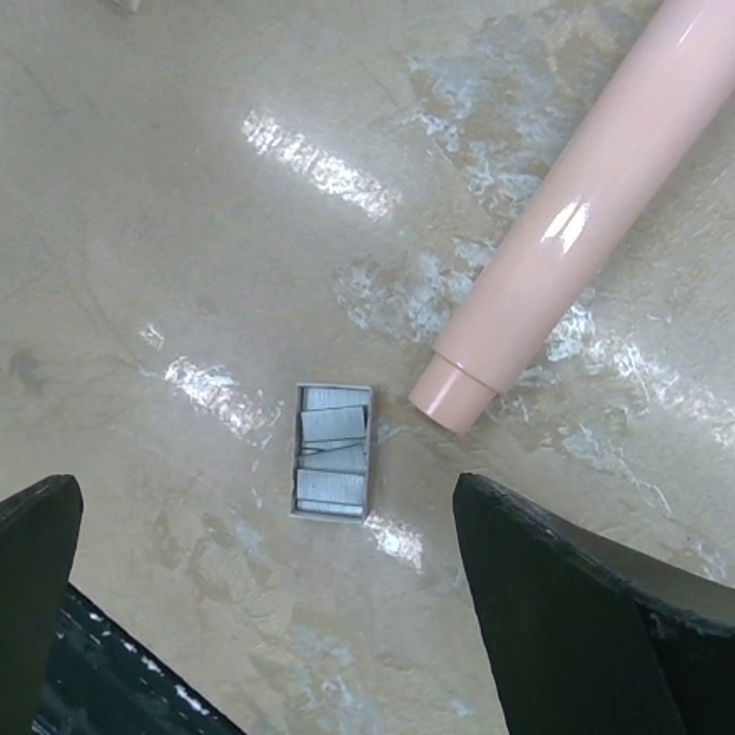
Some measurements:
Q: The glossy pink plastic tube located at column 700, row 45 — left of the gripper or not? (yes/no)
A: no
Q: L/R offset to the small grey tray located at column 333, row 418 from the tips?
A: right by 2.6 cm
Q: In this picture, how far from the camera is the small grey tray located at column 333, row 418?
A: approx. 25.6 cm
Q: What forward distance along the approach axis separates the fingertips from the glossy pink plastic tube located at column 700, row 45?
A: approx. 13.0 cm
